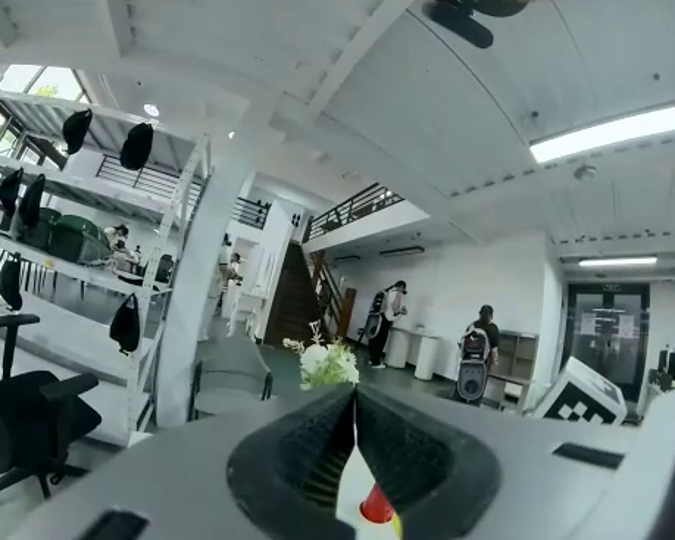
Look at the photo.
What distance is the spot at pixel <427, 177> from the camera at? Give it in meters. Reply in plain English. -> In camera coordinates, the spot at pixel <427, 177> has a depth of 2.4 m.
What's the distance to the spot at pixel <291, 302> from the camera position? Give it in meters. Reply in plain English. -> The estimated depth of the spot at pixel <291, 302> from the camera is 4.3 m.
Compare the depth of the spot at pixel <488, 152> and the spot at pixel <153, 374>; which is closer to the camera? Reply in plain English. -> Comparing the spot at pixel <488, 152> and the spot at pixel <153, 374>, the smaller distance from the camera belongs to the spot at pixel <153, 374>.
How far is the spot at pixel <488, 152> to the spot at pixel <358, 478>? Give it in meters. Reply in plain English. -> As the crow flies, the spot at pixel <488, 152> to the spot at pixel <358, 478> is 2.5 m.
how far away is the spot at pixel <358, 478> from the camera in this shot
Give it in meters. Reply in plain English. -> The camera sees the spot at pixel <358, 478> at a depth of 0.4 m.
Camera distance of the spot at pixel <230, 343>? Give it in meters. Reply in plain English. -> The camera sees the spot at pixel <230, 343> at a depth of 1.5 m.
Tell me if the spot at pixel <402, 194> is nearer to the camera than 1 m. -> Nope
Between the spot at pixel <402, 194> and the spot at pixel <291, 302>, how far is it? Give it in meters. Reply in plain English. -> The distance from the spot at pixel <291, 302> to the spot at pixel <402, 194> is 2.9 m.
